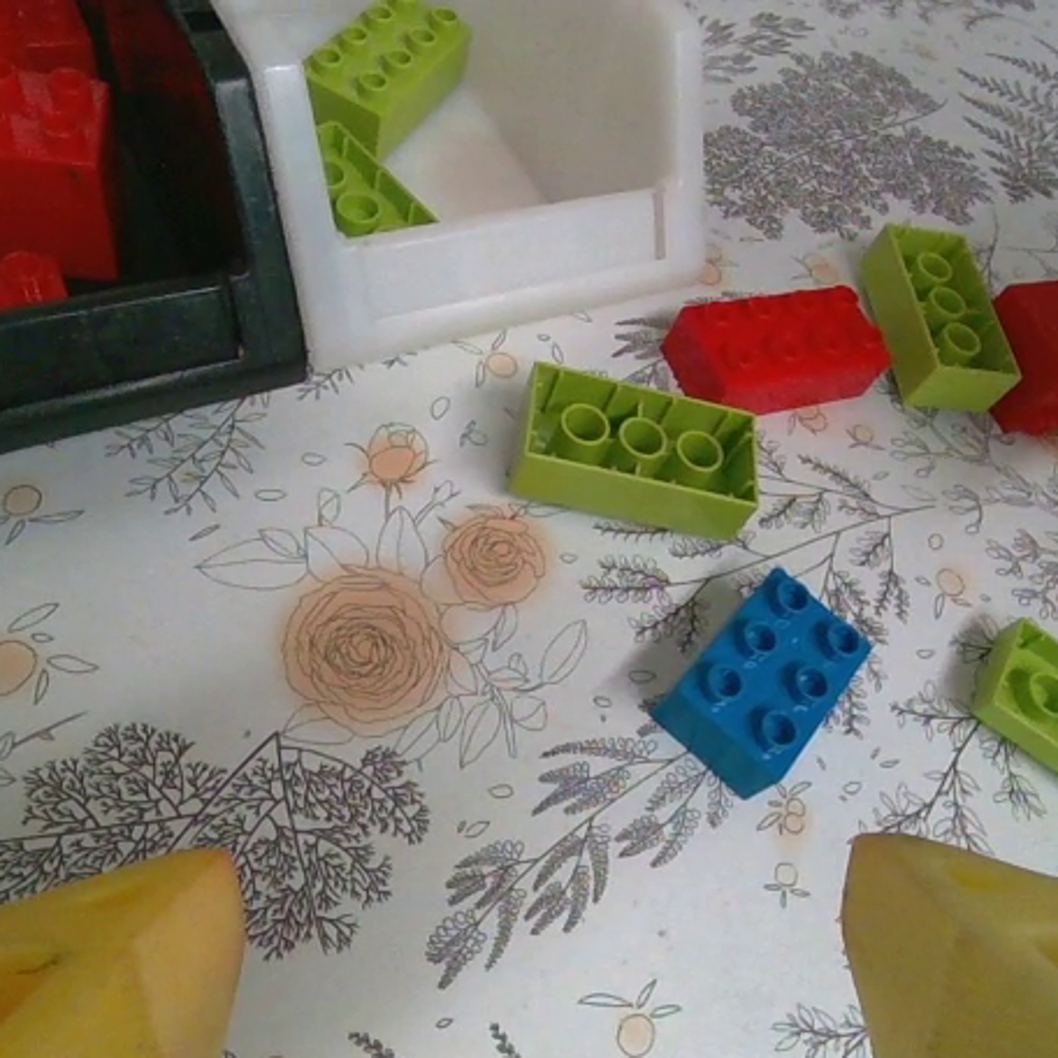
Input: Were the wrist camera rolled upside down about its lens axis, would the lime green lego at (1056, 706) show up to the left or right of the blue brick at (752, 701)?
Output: left
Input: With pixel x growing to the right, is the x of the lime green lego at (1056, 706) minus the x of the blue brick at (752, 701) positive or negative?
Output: positive
